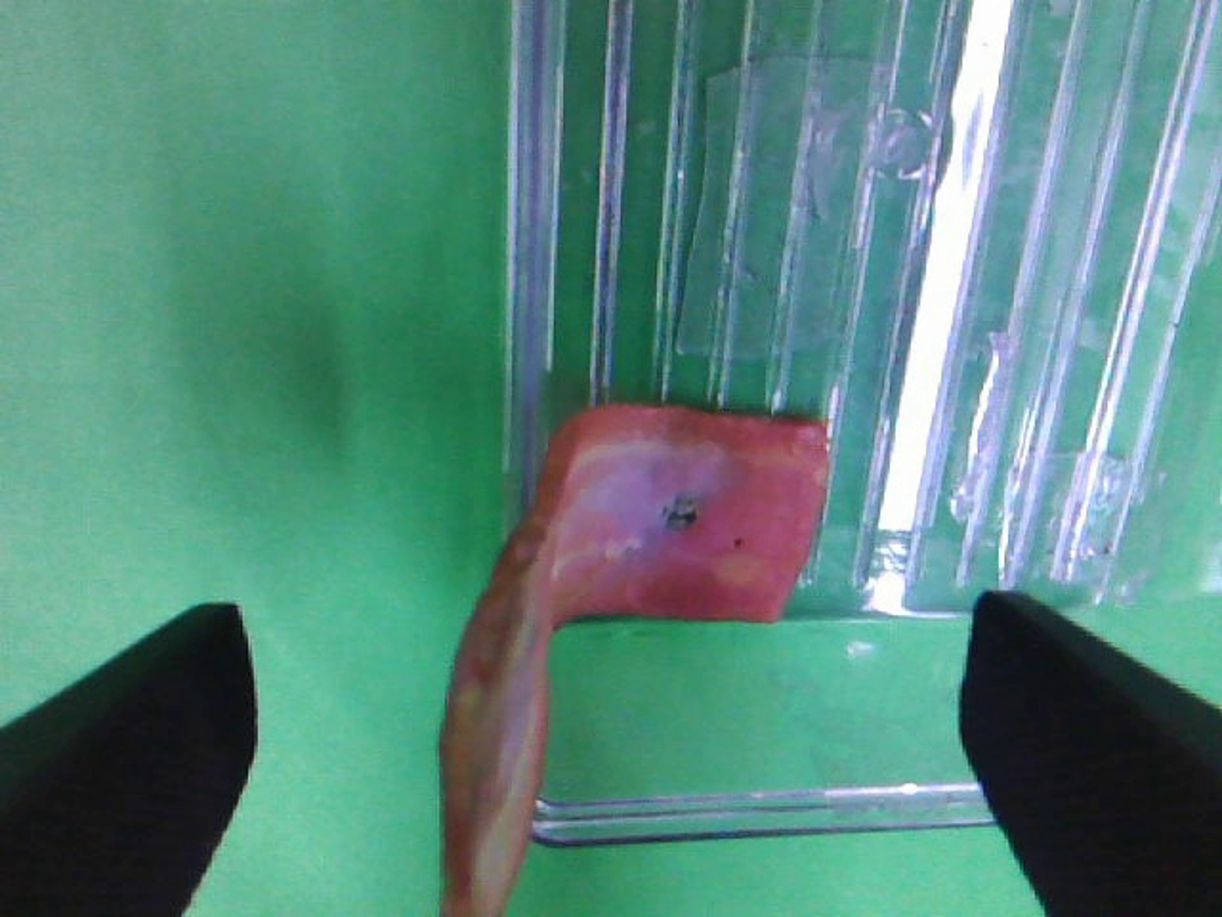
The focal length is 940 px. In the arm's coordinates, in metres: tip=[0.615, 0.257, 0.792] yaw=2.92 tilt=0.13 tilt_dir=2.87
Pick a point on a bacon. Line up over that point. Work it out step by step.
Bacon: pixel (671, 535)
Going straight down, the gripper lands at: (566, 496)
Offset right in the picture ≈ 0.020 m
Offset up in the picture ≈ -0.012 m
Picture right, in the arm's axes = (cos(yaw), sin(yaw)) = (cos(2.92), sin(2.92)) = (-0.976, 0.220)
Picture up, in the arm's axes = (-sin(yaw), cos(yaw)) = (-0.220, -0.976)
Move = offset right × picture right + offset up × picture up = 0.020 × (-0.976, 0.220) + (-0.012) × (-0.220, -0.976) = (-0.017, 0.016) m
Target = tip + move = (0.615, 0.257) + (-0.017, 0.016) = (0.598, 0.273) m
Length of the move = √((-0.017)² + 0.016²) = 0.023 m
Lined up already (within 0.02 m)? 0.023 ≥ 0.02, so no
